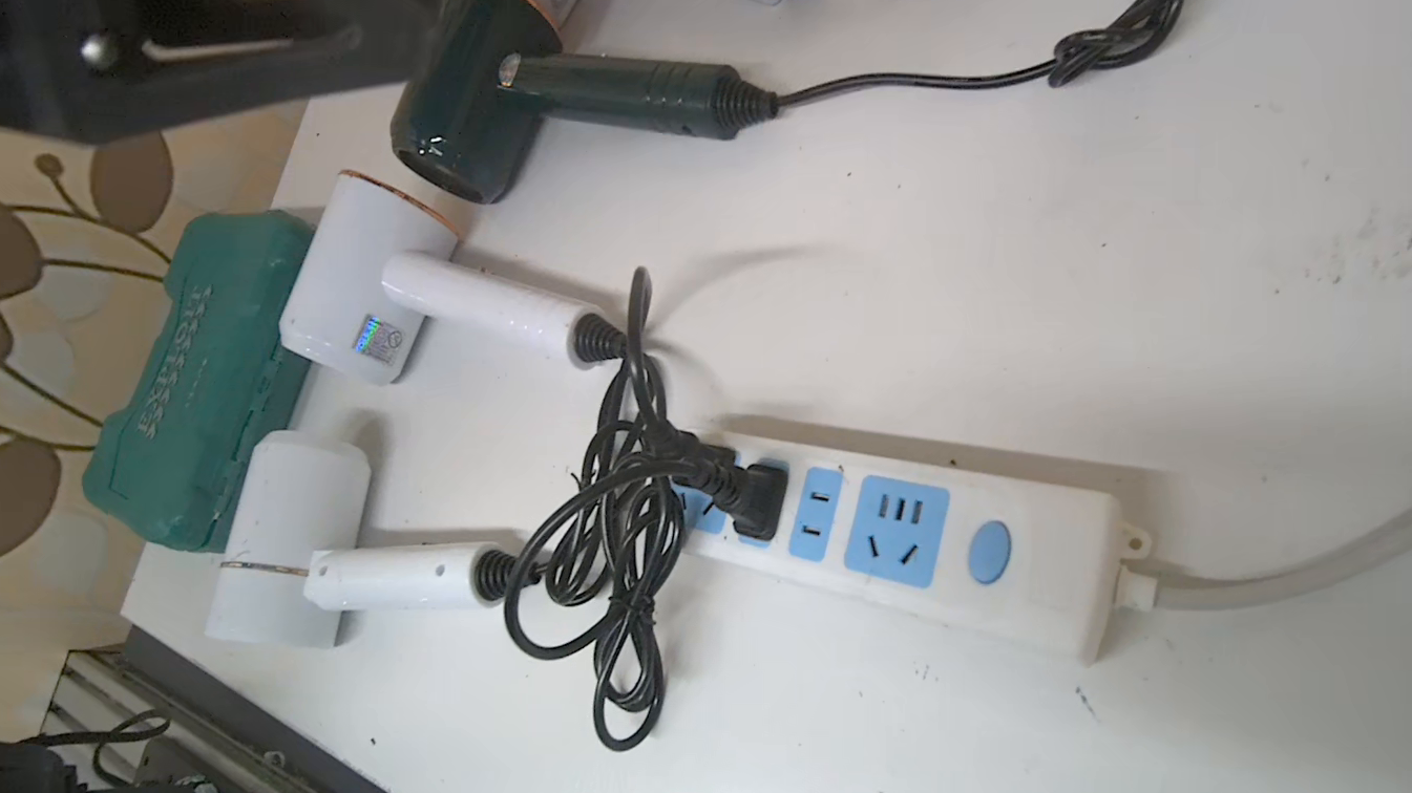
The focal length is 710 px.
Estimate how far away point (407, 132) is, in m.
0.424
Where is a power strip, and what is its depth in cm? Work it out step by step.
Position in the image: (998, 557)
Edges: (892, 606), (931, 467)
Span in the image = √((931 − 892)² + (606 − 467)²) = 144 px
Actual span ≈ 4.7 cm
Distance from the camera = focal length × actual span ÷ span in the image = 710 × 4.7 ÷ 144 = 23.2 cm
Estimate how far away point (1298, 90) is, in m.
0.244
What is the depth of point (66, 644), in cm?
62.4
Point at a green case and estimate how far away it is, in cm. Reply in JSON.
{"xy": [222, 378], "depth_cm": 50.1}
